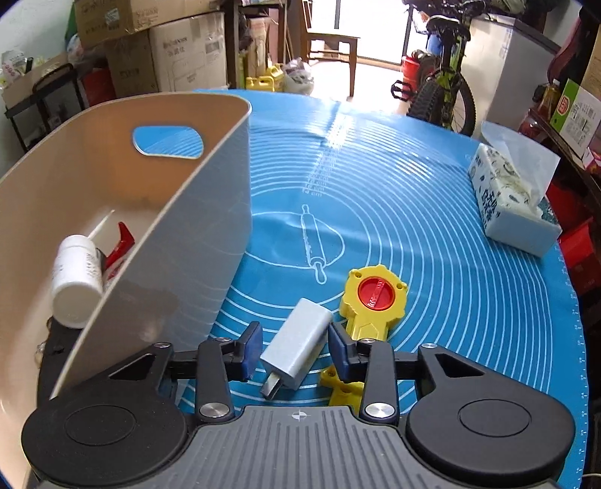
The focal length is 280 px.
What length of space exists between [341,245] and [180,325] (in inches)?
6.09

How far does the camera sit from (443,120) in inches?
25.05

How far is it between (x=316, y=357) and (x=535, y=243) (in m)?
0.271

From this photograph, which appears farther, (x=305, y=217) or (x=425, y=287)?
(x=305, y=217)

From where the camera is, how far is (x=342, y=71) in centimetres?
196.1

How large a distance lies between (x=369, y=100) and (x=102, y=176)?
1867mm

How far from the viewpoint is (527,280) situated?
8.78 inches

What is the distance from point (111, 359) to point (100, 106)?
0.243m

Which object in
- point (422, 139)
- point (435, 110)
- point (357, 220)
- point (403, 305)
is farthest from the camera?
point (435, 110)

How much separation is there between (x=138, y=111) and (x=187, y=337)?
196 mm

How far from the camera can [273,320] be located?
0.199 metres

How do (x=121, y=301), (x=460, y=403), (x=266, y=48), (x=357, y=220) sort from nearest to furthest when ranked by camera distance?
1. (x=460, y=403)
2. (x=121, y=301)
3. (x=357, y=220)
4. (x=266, y=48)

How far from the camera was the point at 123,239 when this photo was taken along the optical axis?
22.3cm

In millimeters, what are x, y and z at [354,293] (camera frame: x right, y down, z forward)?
(36, 19, 186)

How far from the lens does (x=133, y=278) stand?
0.083m

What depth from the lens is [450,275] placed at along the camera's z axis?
0.226 meters

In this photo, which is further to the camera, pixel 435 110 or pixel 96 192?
pixel 435 110

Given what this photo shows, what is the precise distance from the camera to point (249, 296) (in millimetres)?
209

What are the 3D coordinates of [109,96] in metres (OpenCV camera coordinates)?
(-0.707, -0.623, 0.724)

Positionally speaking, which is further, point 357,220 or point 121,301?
point 357,220

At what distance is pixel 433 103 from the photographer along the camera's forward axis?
1.566ft

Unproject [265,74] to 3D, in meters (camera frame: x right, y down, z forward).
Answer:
(-0.191, -1.072, 1.315)

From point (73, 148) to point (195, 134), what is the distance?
20.6 centimetres
